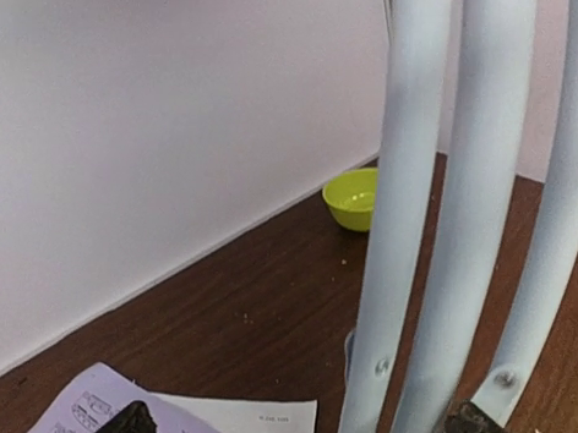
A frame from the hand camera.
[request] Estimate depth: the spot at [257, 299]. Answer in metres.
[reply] About 0.470 metres.
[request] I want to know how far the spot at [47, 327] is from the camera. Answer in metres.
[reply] About 0.471 metres.
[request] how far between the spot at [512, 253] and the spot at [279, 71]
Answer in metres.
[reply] About 0.410 metres.
